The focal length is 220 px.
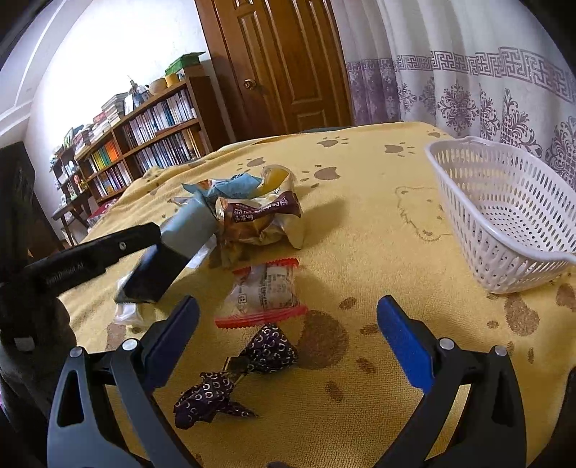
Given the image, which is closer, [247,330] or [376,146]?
[247,330]

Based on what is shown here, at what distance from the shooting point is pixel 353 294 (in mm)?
156

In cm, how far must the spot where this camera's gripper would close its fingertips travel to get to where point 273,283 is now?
1.6

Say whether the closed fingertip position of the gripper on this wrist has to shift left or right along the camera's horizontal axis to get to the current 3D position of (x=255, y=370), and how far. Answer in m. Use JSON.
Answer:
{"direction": "left", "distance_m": 0.019}

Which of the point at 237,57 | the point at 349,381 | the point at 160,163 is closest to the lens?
the point at 349,381

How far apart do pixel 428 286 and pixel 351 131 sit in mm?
403

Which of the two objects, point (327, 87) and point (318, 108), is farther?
point (318, 108)

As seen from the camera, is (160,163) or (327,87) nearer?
(327,87)

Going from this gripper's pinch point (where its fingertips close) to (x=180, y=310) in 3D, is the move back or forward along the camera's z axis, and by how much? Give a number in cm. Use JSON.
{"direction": "back", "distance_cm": 4.0}

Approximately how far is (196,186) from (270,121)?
1.209m

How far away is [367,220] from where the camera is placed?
21.3 centimetres

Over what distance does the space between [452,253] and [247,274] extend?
0.175 metres

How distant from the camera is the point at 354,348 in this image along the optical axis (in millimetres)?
124

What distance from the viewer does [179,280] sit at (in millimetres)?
211

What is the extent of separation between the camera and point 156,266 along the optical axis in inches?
6.36

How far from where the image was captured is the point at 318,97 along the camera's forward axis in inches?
44.30

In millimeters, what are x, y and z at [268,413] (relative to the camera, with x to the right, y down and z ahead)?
(-11, 108, 103)

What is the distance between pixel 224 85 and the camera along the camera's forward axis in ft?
3.736

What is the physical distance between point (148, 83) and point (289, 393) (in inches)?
73.16

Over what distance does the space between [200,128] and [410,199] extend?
4.042 ft

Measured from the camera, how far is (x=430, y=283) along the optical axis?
14.1 centimetres

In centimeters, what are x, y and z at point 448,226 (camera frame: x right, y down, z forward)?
(16.1, -0.9, 17.6)

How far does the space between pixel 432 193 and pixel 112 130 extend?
1.897m

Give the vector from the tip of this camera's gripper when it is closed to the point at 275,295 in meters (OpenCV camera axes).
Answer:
(-0.007, 0.000, 0.004)

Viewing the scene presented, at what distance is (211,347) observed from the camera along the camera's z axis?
14.6cm

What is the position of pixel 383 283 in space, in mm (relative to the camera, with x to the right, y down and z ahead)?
(74, 36, 156)

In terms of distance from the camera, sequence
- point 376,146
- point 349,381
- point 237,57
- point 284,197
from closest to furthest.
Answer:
point 349,381, point 284,197, point 376,146, point 237,57
